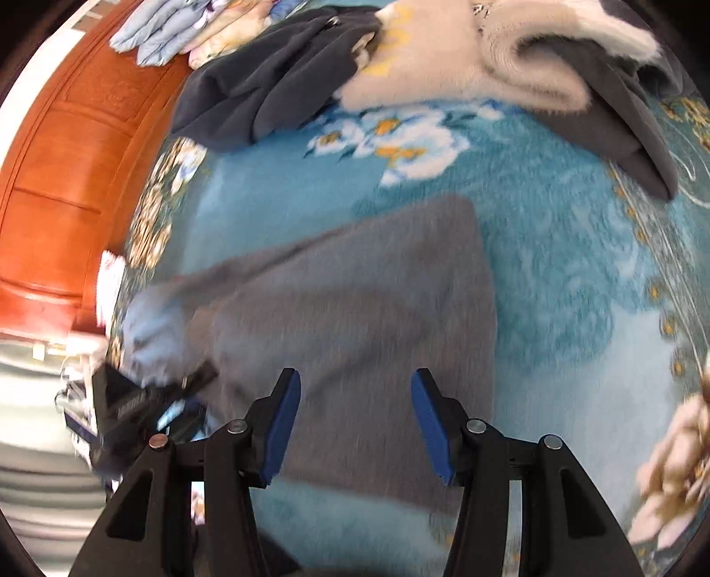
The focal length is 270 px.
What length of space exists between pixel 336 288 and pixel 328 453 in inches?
4.73

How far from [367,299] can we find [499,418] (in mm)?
113

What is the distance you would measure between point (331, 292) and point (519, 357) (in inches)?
5.01

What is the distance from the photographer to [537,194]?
14.4 centimetres

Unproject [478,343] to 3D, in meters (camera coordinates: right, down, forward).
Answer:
(0.070, 0.021, 0.141)

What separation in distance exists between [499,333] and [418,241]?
0.075m

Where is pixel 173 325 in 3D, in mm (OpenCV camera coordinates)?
(-232, 24, 294)

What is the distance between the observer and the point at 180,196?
0.423 metres

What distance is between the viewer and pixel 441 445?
0.075m

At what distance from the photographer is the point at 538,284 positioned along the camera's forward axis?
0.460 feet

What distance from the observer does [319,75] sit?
0.606 ft

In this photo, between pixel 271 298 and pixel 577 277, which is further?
pixel 271 298

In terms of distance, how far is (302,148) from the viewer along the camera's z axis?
0.264 metres

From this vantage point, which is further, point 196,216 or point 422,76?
point 196,216

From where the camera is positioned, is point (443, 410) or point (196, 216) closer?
point (443, 410)

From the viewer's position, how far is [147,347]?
12.55 inches

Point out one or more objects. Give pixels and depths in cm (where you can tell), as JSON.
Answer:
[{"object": "cream fluffy sweater", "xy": [466, 66]}, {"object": "dark grey garment", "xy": [266, 84], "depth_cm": 20.6}, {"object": "wooden headboard", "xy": [66, 168]}]

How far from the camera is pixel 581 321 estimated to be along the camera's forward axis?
12.2cm
